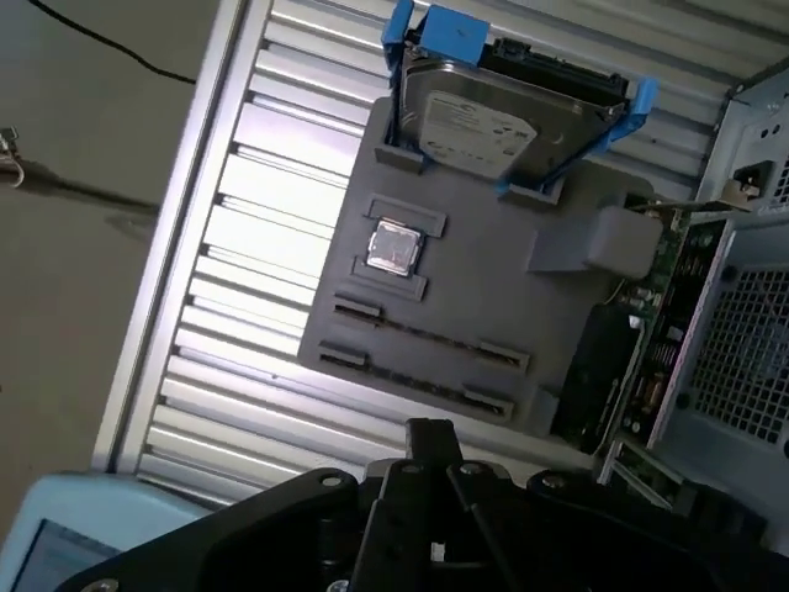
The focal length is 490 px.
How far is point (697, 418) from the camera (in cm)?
28.2
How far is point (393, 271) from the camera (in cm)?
34.6
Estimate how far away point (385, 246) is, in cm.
34.5
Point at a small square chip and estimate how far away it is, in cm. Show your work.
Position in the image: (396, 243)
Edge pixels: (370, 240), (417, 255)
Size in pixels = sqrt((417 - 370)^2 + (255 - 240)^2) = 49 px
Real size: about 3.5 cm
Depth = focal length * real size / size in pixels = 490 * 3.5 / 49 = 35.0 cm
